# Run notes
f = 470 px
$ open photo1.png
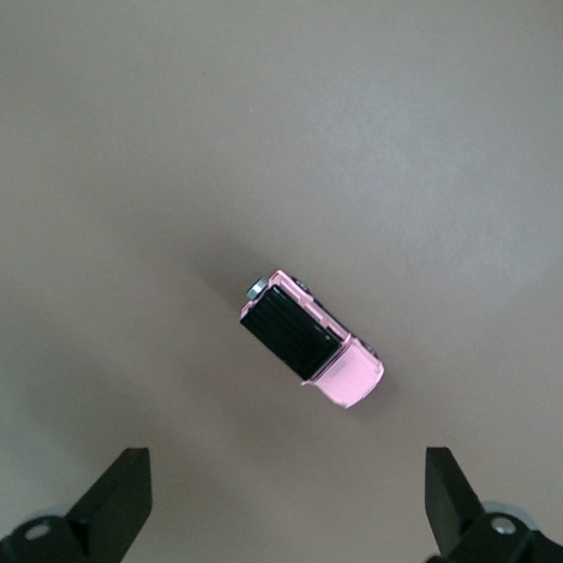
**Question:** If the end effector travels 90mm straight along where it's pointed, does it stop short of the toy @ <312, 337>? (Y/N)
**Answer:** Y

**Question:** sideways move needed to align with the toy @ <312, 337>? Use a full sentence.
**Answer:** The sideways correction needed to align the end effector with the toy @ <312, 337> is 6mm to the right.

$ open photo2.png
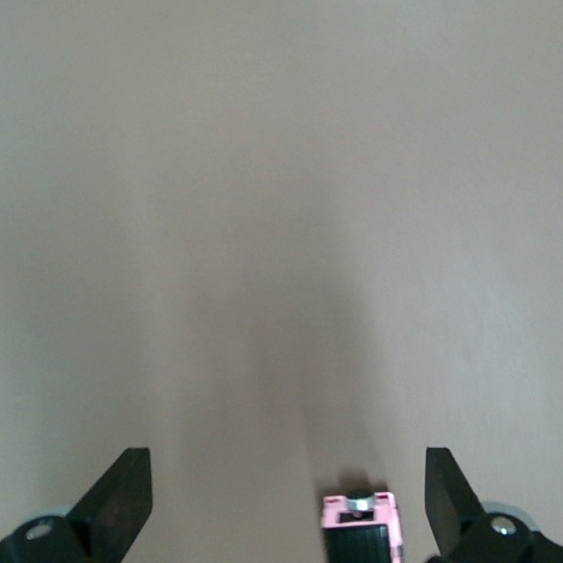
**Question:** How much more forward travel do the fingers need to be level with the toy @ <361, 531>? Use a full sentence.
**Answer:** Measured along the approach axis, the fingertips are short of the toy @ <361, 531> by 130mm.

